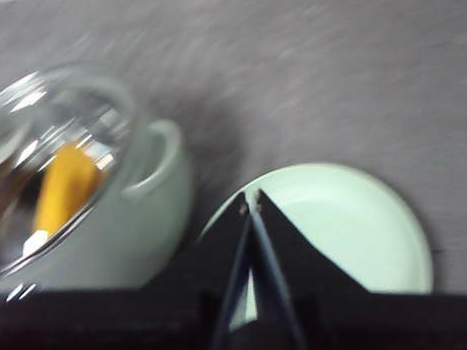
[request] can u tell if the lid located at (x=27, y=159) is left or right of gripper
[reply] left
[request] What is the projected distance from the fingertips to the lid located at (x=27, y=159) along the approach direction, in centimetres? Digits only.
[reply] 33.2
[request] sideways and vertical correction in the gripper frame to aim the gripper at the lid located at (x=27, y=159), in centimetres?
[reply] 24.4 left; 15.3 down
